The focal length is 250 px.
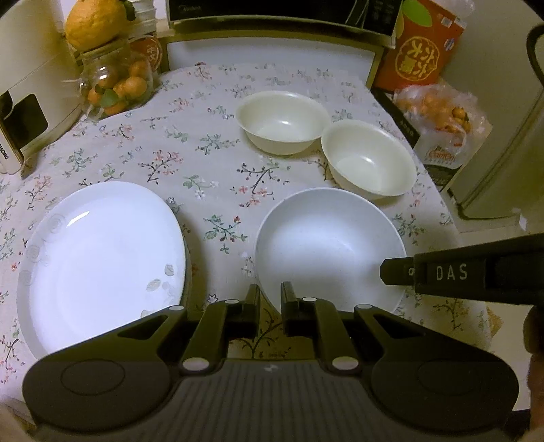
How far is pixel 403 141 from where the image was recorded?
336mm

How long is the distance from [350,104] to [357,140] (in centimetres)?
15.3

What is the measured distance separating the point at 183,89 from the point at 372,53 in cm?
43.0

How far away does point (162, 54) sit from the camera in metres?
0.355

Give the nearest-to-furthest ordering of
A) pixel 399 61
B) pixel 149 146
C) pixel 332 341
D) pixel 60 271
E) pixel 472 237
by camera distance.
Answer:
pixel 332 341 < pixel 60 271 < pixel 149 146 < pixel 399 61 < pixel 472 237

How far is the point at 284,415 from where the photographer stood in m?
0.042

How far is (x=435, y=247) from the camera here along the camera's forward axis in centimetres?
24.2

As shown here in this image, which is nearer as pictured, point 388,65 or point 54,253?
point 54,253

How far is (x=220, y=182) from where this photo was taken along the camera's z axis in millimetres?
263

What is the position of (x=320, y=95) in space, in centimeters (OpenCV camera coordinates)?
(9.0, -24.0, 39.5)

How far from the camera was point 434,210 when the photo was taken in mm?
272

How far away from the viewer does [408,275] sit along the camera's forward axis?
5.05 inches

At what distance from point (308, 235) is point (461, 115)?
0.717 m

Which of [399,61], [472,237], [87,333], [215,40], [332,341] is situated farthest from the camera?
[472,237]

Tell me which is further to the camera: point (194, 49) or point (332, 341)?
point (194, 49)

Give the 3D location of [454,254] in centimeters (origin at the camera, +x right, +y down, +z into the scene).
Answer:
(8.2, 1.0, 9.0)

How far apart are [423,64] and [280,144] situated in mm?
674

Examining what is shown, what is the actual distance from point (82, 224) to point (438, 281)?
27.5 cm

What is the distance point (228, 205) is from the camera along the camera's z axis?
0.248 meters

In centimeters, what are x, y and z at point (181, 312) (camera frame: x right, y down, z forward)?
(-3.4, 3.1, 8.9)

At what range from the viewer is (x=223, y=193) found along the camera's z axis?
10.02 inches

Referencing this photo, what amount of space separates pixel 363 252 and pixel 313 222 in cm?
4.8

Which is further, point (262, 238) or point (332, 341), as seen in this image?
point (262, 238)
